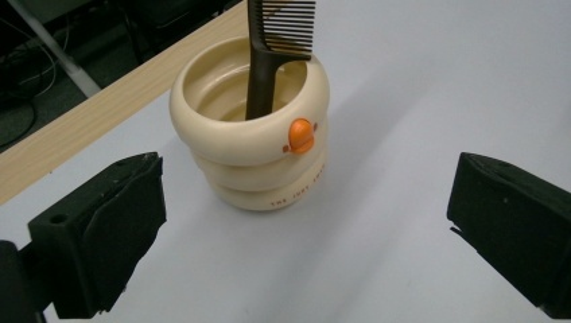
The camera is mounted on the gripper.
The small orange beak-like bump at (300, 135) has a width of 15 millimetres.
